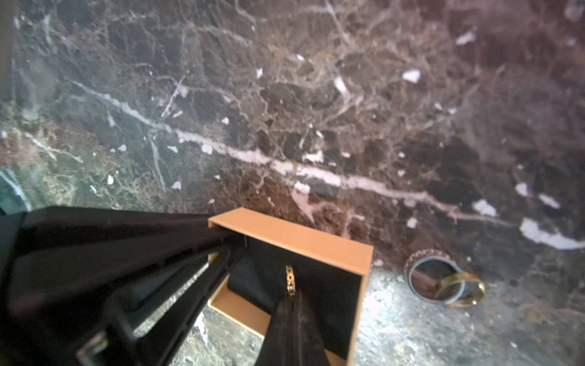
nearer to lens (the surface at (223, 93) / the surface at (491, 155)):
surface at (491, 155)
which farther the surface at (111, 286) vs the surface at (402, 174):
surface at (402, 174)
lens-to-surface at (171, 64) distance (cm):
12.5
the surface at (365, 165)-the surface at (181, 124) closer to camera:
surface at (365, 165)
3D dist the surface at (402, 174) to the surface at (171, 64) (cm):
14.3
